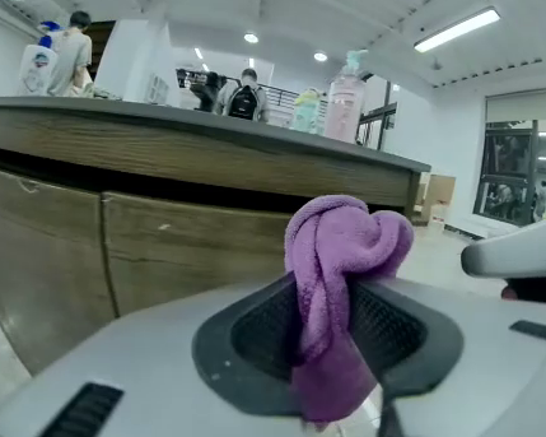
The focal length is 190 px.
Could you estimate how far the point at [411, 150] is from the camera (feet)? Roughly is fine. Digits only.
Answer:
11
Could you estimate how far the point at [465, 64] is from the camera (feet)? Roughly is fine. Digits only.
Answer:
5
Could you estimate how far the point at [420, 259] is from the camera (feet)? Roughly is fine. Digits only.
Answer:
5
